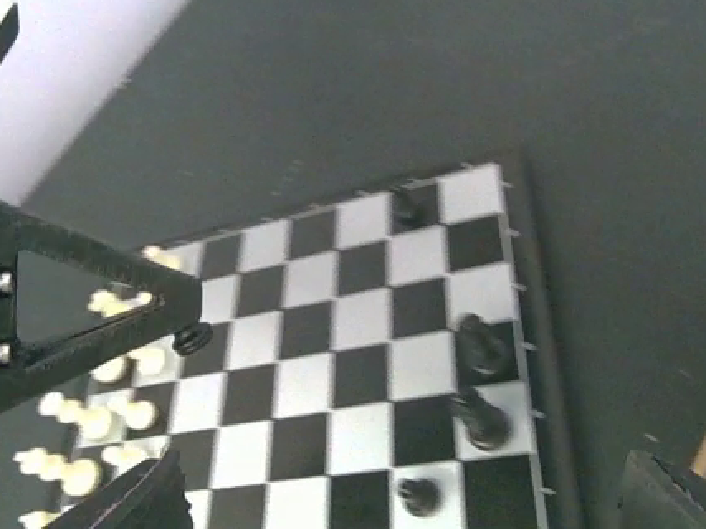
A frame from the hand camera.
[request] Estimate how far from the lens the spot at pixel (x=496, y=460) is. Report lengths in cm.
[reply] 27.0 cm
[request] Which object lies further away from the lens, the spot at pixel (x=4, y=215) or the spot at pixel (x=457, y=95)?
[reply] The spot at pixel (x=457, y=95)
[request] What's the camera's distance to the spot at pixel (x=549, y=293)? Report lengths in cm.
[reply] 31.6 cm
